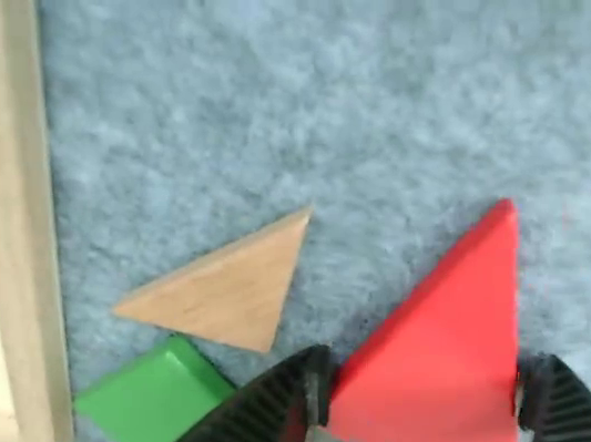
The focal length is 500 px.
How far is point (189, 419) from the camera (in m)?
0.121
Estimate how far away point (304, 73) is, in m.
0.088
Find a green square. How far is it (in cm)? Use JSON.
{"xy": [148, 403], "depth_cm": 12.0}
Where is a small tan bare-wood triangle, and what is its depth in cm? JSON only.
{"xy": [224, 298], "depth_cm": 10.2}
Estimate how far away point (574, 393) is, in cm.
9.8
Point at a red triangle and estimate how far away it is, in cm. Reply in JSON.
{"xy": [421, 399], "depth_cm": 11.0}
